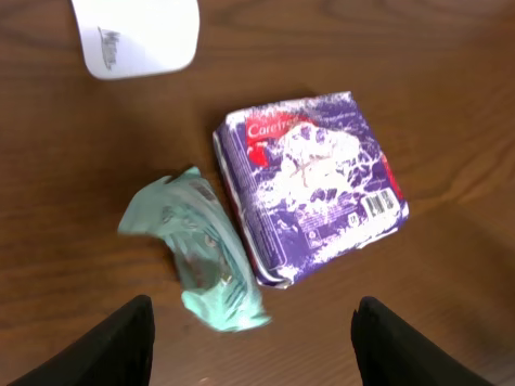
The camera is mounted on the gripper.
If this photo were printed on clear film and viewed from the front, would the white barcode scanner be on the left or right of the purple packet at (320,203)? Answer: Left
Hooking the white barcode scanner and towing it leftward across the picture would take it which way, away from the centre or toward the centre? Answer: Away from the centre
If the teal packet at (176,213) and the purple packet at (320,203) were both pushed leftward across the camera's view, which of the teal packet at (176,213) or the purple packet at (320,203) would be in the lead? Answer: The teal packet
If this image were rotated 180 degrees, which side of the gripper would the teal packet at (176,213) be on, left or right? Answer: Right
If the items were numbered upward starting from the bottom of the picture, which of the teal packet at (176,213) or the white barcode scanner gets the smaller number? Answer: The teal packet
